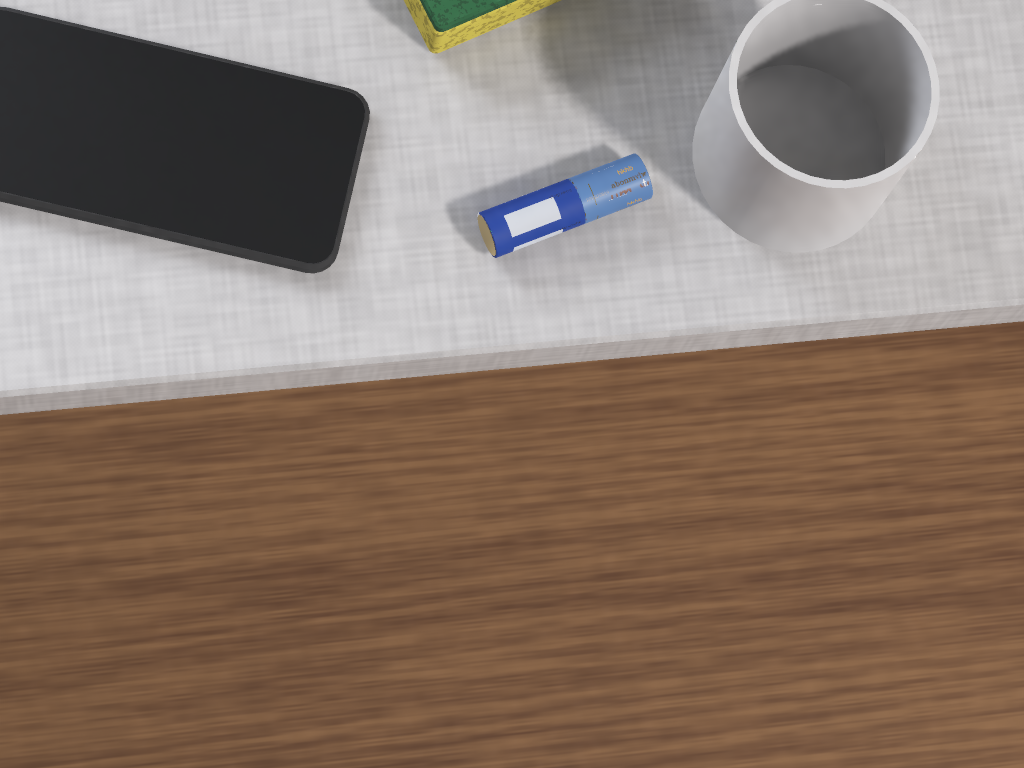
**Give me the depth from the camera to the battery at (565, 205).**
about 4.0 feet

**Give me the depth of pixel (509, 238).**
about 4.0 feet

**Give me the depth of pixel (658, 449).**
about 7.1 feet

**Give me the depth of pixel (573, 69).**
about 4.1 feet

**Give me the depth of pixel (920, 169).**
about 4.1 feet

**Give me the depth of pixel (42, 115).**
about 4.0 feet

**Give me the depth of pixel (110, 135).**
about 4.0 feet

